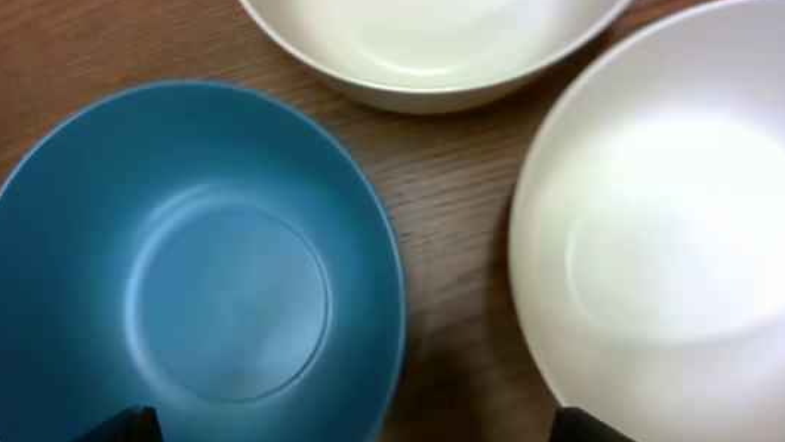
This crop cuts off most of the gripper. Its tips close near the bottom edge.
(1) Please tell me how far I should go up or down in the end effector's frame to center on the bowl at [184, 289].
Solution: Down: 1.6 inches
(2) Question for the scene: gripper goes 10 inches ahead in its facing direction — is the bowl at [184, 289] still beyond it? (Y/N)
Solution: N
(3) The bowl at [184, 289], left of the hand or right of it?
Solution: Left
